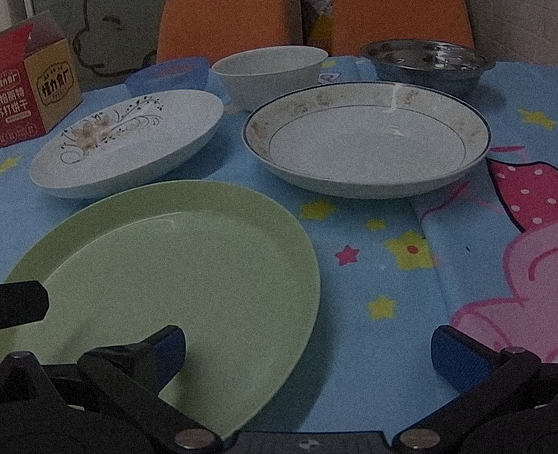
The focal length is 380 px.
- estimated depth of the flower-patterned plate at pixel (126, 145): 0.345 metres
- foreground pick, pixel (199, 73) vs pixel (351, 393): Pixel (351, 393)
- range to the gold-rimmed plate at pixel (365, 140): 0.291 metres
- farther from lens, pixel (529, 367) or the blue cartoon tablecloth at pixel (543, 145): The blue cartoon tablecloth at pixel (543, 145)
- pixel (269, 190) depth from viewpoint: 0.253 metres
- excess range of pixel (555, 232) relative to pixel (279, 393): 0.043 metres
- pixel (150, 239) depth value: 0.222 metres
